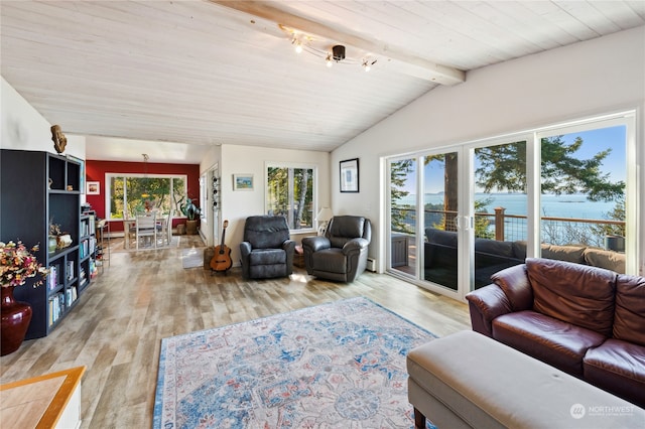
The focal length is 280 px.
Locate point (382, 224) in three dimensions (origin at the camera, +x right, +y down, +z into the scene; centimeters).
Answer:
(100, 16, 476)

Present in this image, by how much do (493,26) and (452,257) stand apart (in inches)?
101

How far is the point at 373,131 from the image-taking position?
4816 mm

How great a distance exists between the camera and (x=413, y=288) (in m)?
4.04

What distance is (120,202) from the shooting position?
9.06 metres

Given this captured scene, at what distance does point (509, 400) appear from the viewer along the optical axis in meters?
1.20

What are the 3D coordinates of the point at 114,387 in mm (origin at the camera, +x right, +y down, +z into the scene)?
(-1432, 1189, 1956)

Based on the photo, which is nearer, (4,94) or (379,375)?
(379,375)

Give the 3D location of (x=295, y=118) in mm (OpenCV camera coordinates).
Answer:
(-406, -1463, 4320)

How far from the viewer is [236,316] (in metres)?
3.11

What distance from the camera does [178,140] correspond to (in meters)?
4.79

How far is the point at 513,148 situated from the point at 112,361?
4269mm

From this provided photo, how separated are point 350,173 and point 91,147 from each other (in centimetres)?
623

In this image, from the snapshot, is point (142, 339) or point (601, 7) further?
point (142, 339)

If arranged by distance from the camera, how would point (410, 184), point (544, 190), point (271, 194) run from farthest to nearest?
point (271, 194) → point (410, 184) → point (544, 190)

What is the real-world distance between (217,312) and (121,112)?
2816 mm

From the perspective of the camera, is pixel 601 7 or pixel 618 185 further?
pixel 618 185

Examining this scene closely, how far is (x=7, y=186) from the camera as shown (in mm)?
2547

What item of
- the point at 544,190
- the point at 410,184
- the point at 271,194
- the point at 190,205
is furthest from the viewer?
the point at 190,205

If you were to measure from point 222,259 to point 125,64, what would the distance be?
2985mm

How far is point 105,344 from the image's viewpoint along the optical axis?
99.0 inches

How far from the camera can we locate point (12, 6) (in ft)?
6.82

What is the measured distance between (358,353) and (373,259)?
8.75 ft
